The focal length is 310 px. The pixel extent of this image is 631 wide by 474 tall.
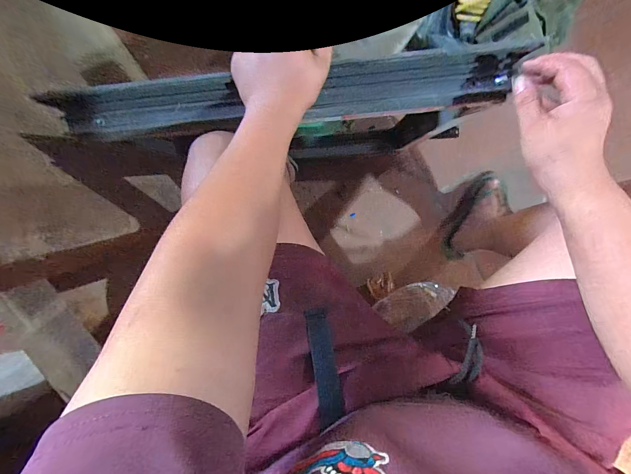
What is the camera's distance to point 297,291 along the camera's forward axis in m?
0.351

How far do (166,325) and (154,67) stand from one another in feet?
2.909

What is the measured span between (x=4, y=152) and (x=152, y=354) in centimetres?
37.8

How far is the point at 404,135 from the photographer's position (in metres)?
0.839

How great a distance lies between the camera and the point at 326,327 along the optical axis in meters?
0.342

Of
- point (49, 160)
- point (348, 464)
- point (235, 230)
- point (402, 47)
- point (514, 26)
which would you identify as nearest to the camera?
point (348, 464)

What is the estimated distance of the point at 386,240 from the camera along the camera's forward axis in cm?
91.8

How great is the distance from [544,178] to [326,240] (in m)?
0.631

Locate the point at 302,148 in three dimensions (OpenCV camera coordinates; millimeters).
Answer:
(-36, -238, 822)

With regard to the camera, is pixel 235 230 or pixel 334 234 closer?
pixel 235 230

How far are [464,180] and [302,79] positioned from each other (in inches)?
27.51

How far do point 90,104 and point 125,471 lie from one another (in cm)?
39.4

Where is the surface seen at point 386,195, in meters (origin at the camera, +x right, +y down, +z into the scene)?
(0.209, -0.122, 0.898)

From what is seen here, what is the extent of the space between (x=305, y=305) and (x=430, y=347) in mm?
178

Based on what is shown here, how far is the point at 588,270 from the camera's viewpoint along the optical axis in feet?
0.966

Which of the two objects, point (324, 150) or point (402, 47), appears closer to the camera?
point (402, 47)

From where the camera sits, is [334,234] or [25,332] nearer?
[25,332]

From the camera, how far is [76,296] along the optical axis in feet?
1.570

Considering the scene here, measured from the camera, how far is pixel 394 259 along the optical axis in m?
0.921

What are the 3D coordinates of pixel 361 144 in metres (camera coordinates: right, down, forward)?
(0.128, -0.257, 0.853)

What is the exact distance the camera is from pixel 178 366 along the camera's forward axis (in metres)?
0.167

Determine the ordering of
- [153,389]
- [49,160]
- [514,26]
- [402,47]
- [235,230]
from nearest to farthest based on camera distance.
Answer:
[153,389] → [235,230] → [49,160] → [402,47] → [514,26]

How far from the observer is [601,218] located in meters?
0.284
